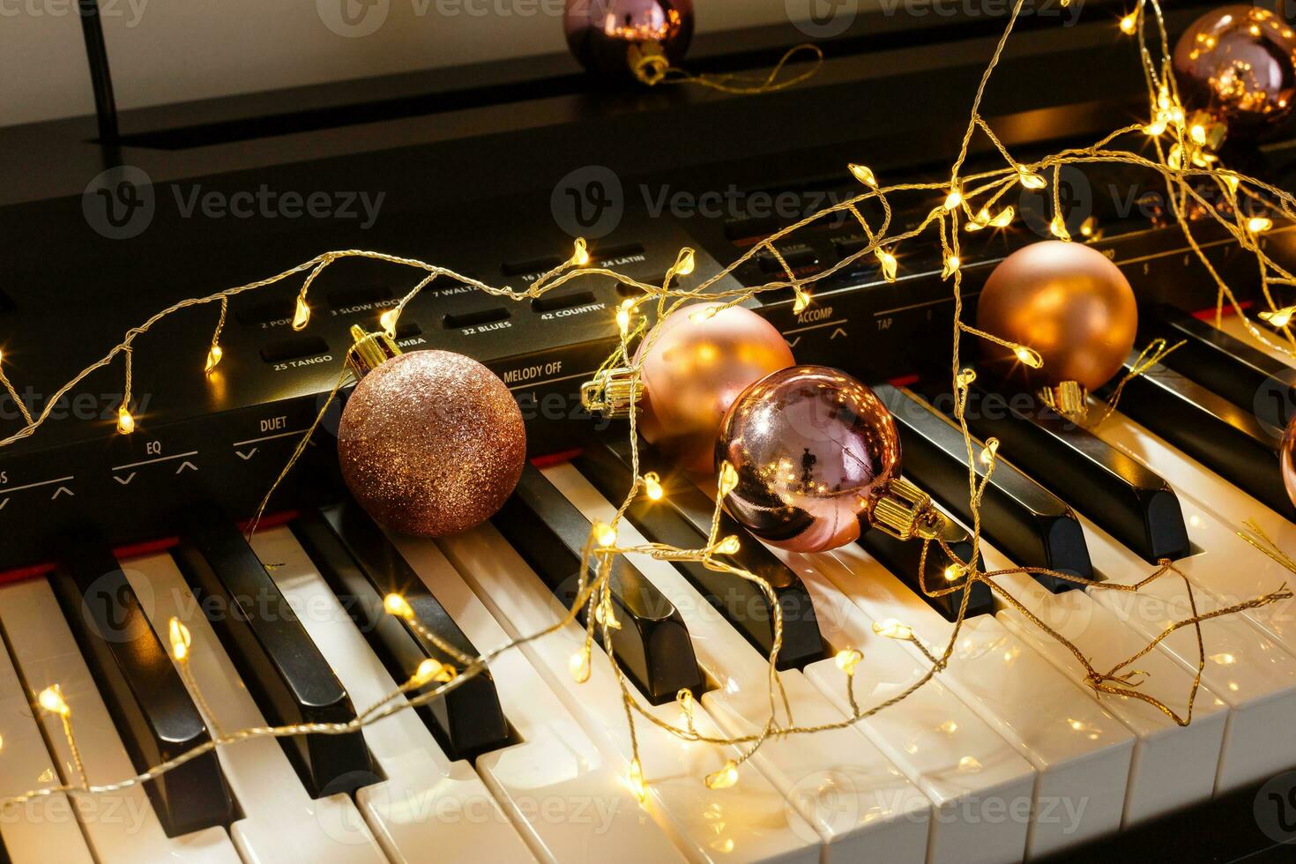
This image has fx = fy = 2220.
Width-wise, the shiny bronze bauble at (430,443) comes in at 1.8 inches.
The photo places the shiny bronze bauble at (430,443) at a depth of 21.7 inches.
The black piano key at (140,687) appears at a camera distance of 19.9 inches.
